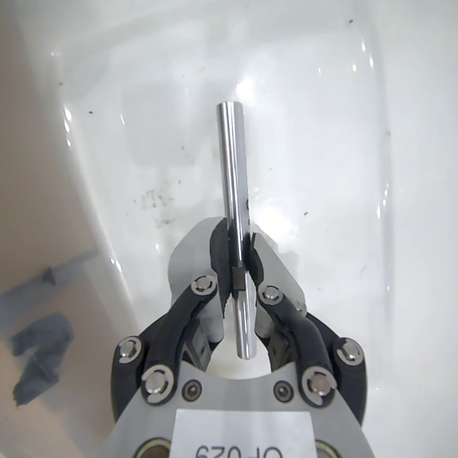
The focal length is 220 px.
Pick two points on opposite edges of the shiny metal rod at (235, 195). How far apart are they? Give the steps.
True size ≈ 14.6 cm
Endpoints: (229, 100), (246, 359)
Apparent size = sqrt((246 - 229)^2 + (359 - 100)^2) = 260 px
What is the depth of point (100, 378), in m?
0.11
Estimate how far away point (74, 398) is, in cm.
9.6
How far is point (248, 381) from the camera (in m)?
0.06
